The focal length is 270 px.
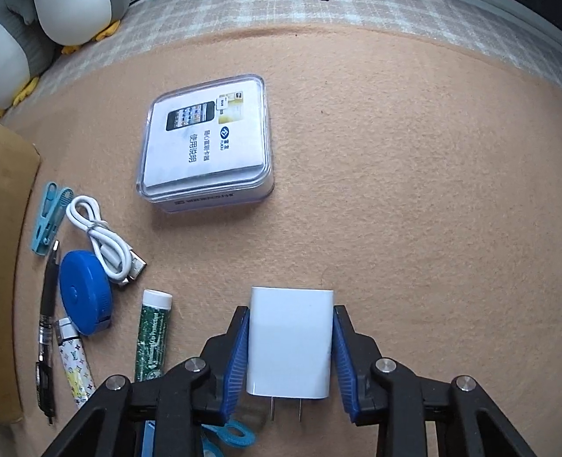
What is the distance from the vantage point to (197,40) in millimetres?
185

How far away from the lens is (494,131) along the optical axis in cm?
14.3

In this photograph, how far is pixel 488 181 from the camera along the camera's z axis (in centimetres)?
13.5

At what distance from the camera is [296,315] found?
0.104m

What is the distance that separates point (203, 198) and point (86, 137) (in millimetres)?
142

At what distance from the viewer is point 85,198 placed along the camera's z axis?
14.7cm

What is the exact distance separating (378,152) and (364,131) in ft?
0.052

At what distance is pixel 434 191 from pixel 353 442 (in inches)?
5.72

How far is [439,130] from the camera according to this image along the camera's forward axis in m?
0.145

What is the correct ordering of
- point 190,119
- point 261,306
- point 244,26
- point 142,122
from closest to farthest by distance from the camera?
point 261,306 → point 190,119 → point 142,122 → point 244,26

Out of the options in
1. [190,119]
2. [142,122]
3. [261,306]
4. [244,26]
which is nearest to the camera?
[261,306]

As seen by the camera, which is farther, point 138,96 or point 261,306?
point 138,96

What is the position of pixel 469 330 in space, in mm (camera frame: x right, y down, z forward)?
(103, 54, 115)

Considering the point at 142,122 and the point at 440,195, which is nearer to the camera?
the point at 440,195

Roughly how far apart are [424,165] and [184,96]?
0.144 m

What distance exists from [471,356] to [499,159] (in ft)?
0.427

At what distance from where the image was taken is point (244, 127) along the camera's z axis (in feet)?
0.415

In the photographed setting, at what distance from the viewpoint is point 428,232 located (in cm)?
13.1

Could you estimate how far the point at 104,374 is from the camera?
125 mm

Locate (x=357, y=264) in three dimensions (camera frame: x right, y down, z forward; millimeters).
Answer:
(38, 17, 130)

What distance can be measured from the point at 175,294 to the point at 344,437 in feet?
0.388

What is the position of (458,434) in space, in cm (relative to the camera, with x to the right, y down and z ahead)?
(4.4, 5.1, 4.2)
